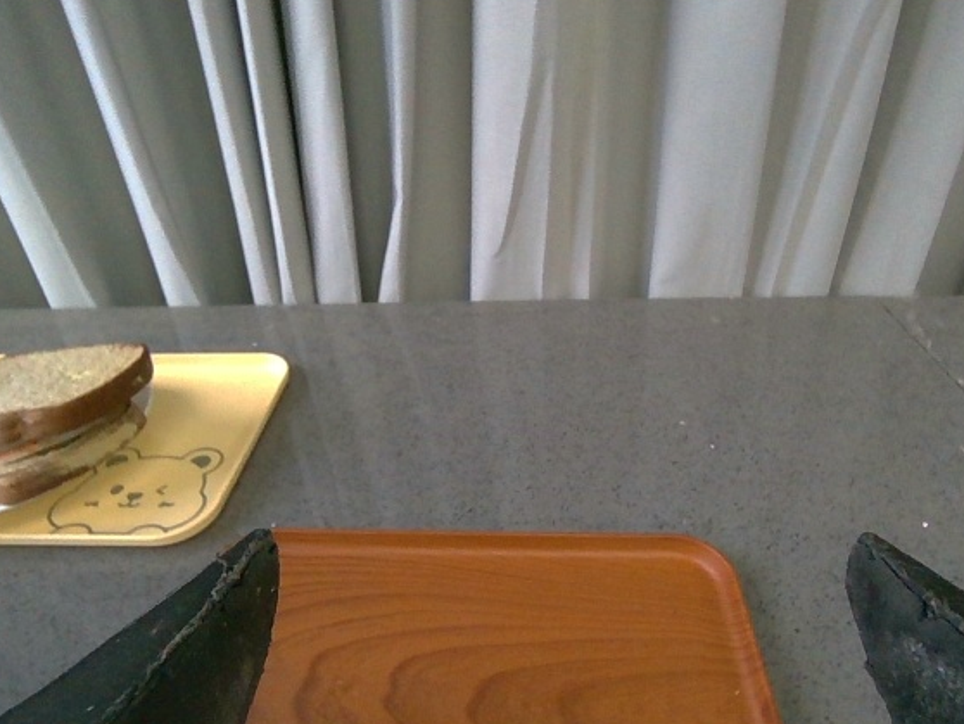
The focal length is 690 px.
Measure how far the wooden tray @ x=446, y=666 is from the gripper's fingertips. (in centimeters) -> ~28.6 centimeters
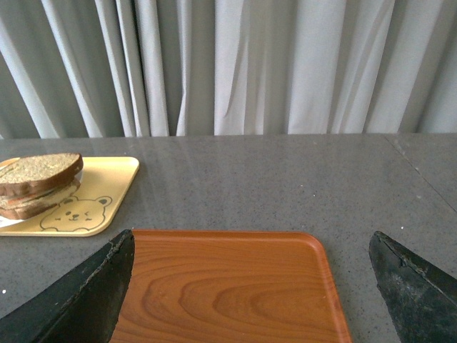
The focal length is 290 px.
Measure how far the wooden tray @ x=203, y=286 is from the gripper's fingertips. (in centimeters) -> ~28.7 centimeters
